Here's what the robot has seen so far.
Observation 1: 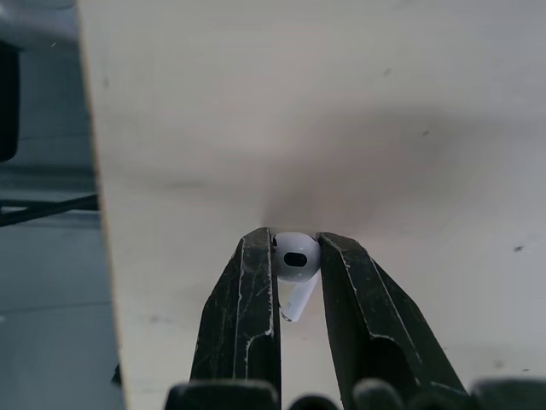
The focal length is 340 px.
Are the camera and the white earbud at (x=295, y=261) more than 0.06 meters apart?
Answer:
Yes.
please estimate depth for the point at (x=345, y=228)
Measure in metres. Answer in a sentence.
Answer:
That's 0.099 meters.
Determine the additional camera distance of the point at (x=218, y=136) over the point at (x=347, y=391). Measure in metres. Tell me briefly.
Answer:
Something like 0.024 meters.
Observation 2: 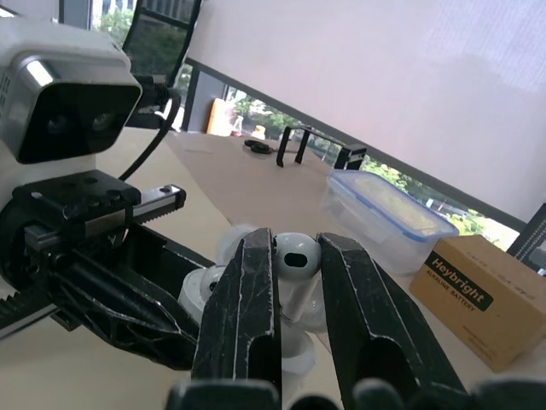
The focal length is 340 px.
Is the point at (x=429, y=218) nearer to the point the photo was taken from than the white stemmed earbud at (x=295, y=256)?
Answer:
No.
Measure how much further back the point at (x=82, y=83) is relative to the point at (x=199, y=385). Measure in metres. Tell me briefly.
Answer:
Around 0.064 meters deeper.
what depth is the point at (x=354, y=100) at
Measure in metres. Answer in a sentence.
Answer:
I'd say 0.885 meters.
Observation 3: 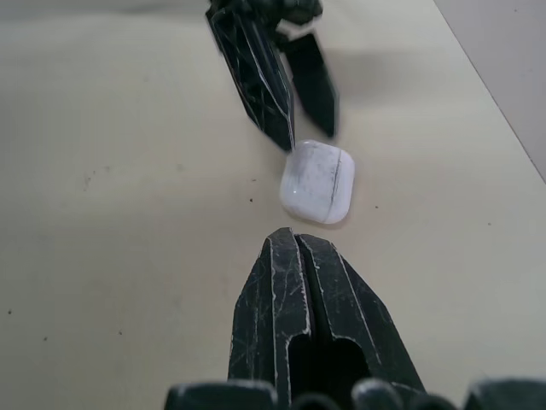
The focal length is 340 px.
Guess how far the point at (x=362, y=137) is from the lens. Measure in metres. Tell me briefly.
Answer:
Looks like 0.229 meters.
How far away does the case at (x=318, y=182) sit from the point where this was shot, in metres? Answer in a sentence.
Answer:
The camera is 0.211 meters from the case at (x=318, y=182).
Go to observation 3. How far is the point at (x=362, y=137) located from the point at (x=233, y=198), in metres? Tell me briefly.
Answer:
Approximately 0.099 meters.
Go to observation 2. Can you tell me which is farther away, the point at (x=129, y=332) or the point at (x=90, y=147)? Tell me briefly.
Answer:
The point at (x=90, y=147), I'd say.
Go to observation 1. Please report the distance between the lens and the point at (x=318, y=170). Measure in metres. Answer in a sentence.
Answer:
It's about 0.095 meters away.
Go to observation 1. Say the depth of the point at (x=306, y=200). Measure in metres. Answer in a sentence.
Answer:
It's roughly 0.097 meters from the lens.
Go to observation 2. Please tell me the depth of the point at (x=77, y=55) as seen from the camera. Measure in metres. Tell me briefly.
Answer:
0.114 meters from the camera.
